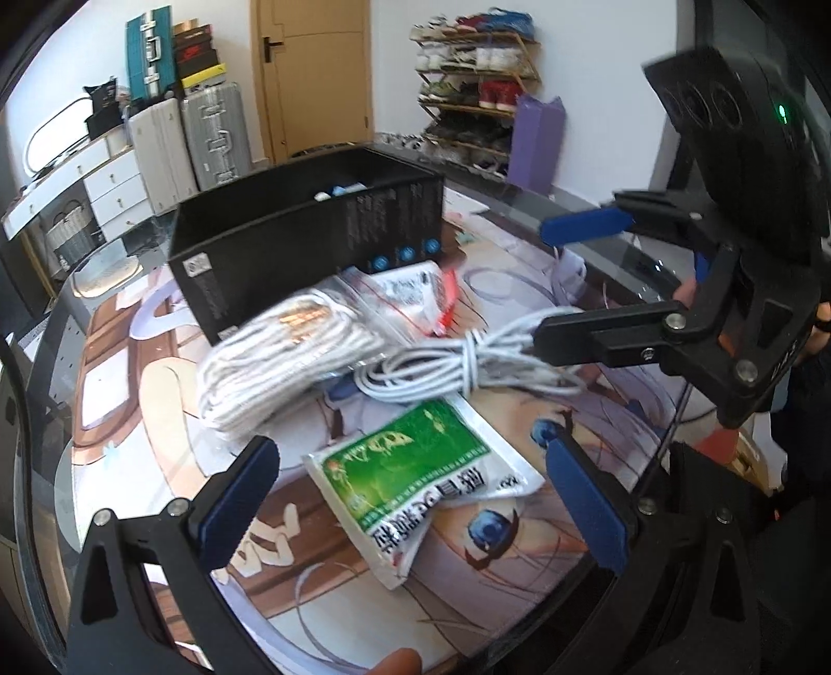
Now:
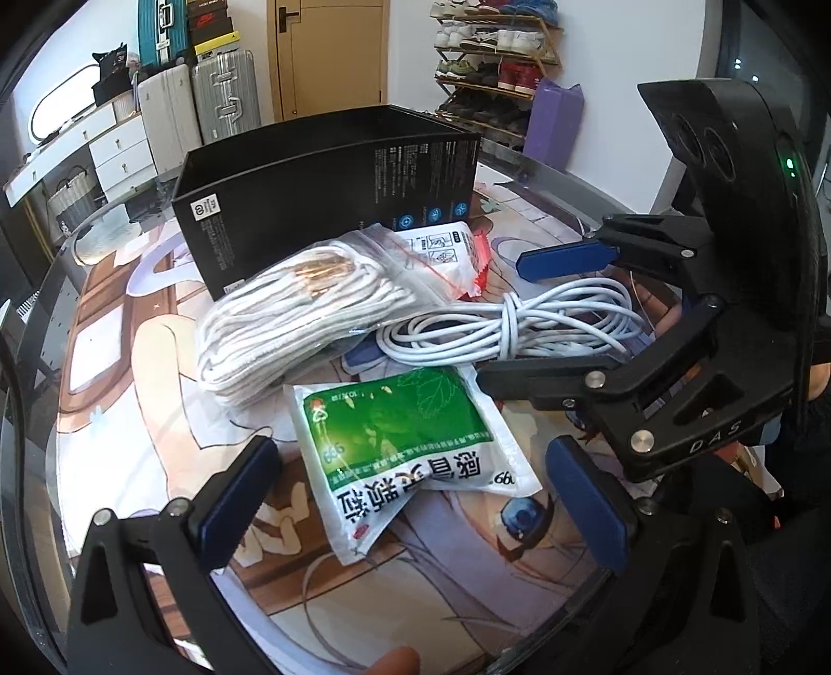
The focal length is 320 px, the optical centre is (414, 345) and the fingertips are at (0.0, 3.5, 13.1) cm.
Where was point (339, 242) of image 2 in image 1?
[318, 291]
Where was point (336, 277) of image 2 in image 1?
[315, 324]
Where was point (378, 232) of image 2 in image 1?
[354, 276]
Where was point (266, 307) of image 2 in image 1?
[256, 353]
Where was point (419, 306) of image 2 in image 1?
[388, 349]
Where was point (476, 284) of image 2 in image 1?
[441, 323]
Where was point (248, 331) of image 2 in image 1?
[241, 375]
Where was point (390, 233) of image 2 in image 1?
[365, 278]
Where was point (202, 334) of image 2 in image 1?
[201, 378]
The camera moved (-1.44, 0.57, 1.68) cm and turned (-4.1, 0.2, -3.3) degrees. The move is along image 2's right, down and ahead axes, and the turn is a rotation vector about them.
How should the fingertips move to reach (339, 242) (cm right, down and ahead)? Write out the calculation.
Match in image 1: (318, 291)
Lens distortion: small
Corrected for the turn = (318, 291) rotated by (4.1, -0.2, 3.3) degrees = (319, 261)
Disparity in x = 319 − 339 = -20 px
Pixels from centre = 319 − 414 = -95 px
Depth = (focal length × move right − pixels from centre × move ahead) ÷ disparity = (320 × (-1.44) − (-95) × 1.68) ÷ (-20) = (-460.8 − (-159.6)) ÷ (-20) = -301.2 ÷ (-20) = 15.1 cm
Right of the camera ≈ -3.7 cm
Down from the camera ≈ -5.1 cm
From the fingertips = (right, down, depth) − fingertips = (-3.7, -5.1, 15.1) − (0.0, 3.5, 13.1) = (-3.7, -8.6, 2.0) cm
If I closed now, would that point be between the fingertips? no
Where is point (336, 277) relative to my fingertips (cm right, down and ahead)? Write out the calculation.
Match in image 1: (315, 324)
Lens distortion: small
Corrected for the turn = (315, 324) rotated by (4.1, -0.2, 3.3) degrees = (315, 295)
Disparity in x = 315 − 336 = -21 px
Pixels from centre = 315 − 414 = -99 px
Depth = (focal length × move right − pixels from centre × move ahead) ÷ disparity = (320 × (-1.44) − (-99) × 1.68) ÷ (-21) = (-460.8 − (-166.32)) ÷ (-21) = -294.48 ÷ (-21) = 14.0 cm
Right of the camera ≈ -3.5 cm
Down from the camera ≈ -3.1 cm
From the fingertips = (right, down, depth) − fingertips = (-3.5, -3.1, 14.0) − (0.0, 3.5, 13.1) = (-3.5, -6.6, 0.9) cm
If I closed now, would that point be between the fingertips? no
